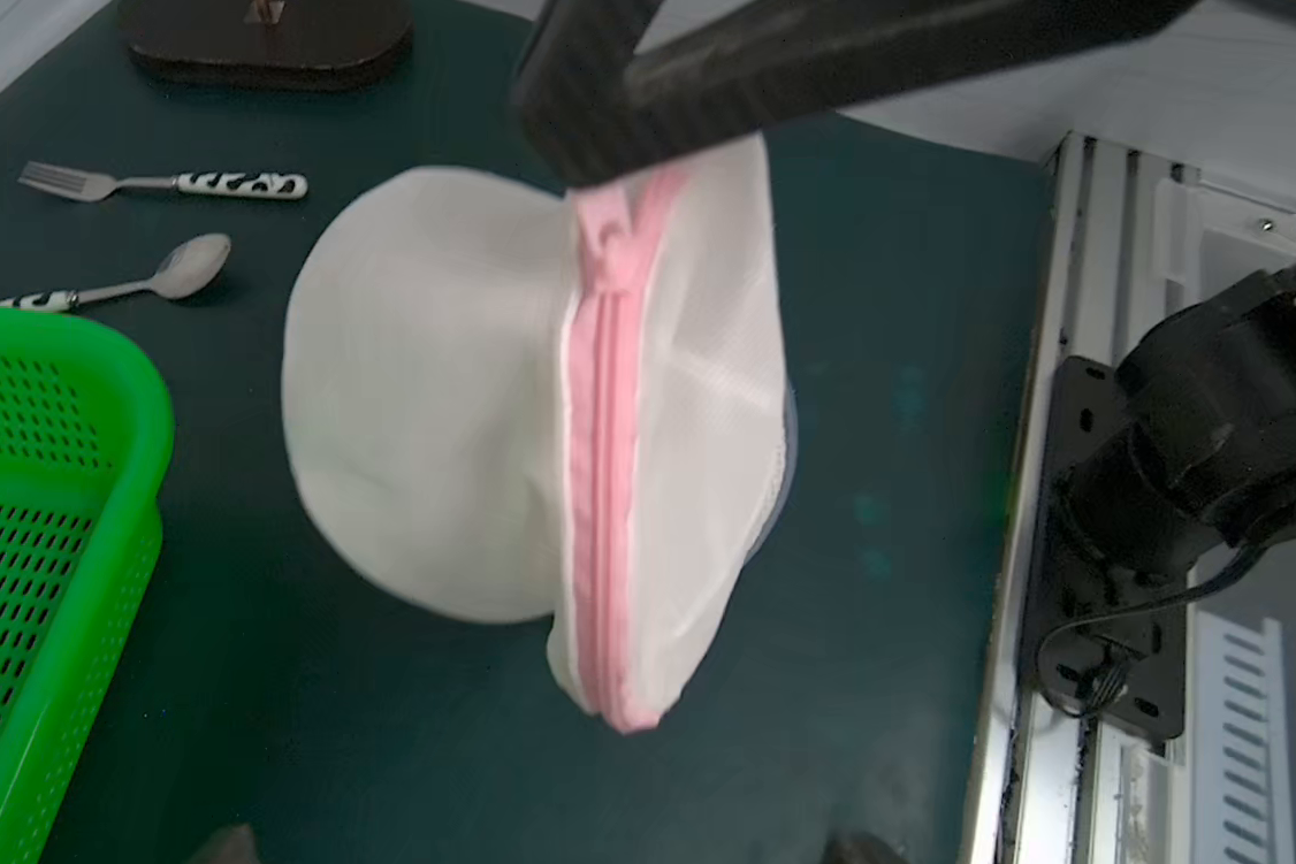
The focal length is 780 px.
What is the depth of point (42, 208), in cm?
50.3
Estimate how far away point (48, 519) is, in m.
0.390
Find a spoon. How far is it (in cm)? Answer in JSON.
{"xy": [187, 273], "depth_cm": 46.3}
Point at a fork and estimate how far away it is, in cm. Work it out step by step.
Pixel: (65, 182)
Opposite edges: (18, 179), (305, 193)
Size in the image = sqrt((305 - 18)^2 + (193 - 179)^2) = 287 px
Actual size: about 19.0 cm
Depth = focal length * actual size / size in the image = 780 * 19.0 / 287 = 51.6 cm
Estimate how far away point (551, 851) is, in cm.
32.8
